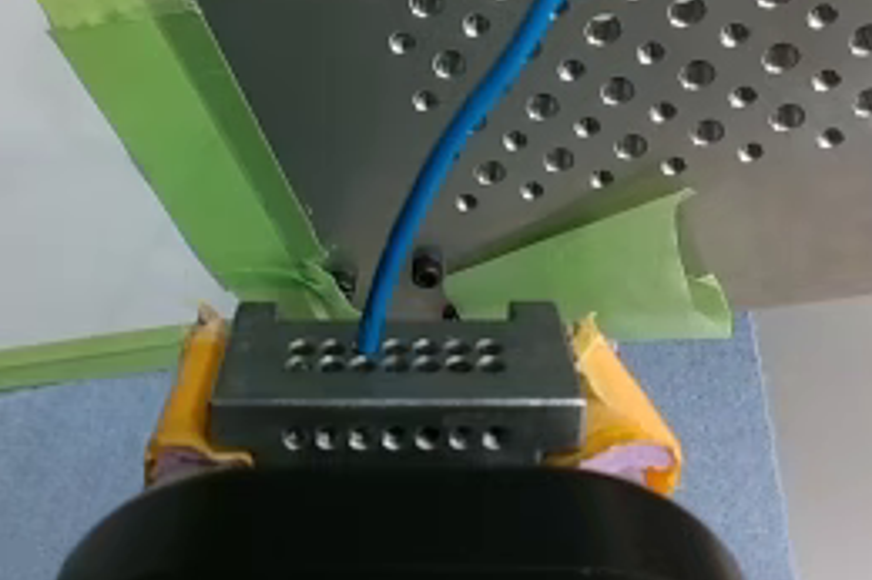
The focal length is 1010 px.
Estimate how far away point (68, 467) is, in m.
0.44
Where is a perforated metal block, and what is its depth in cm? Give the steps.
Pixel: (467, 397)
Opposite edges: (219, 383), (578, 383)
Span in pixels = 578 - 219 = 359 px
Actual span ≈ 3.9 cm
Distance from the camera = focal length × actual span / span in pixels = 1010 × 3.9 / 359 = 11.0 cm
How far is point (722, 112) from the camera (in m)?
0.27
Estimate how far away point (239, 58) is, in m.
0.28
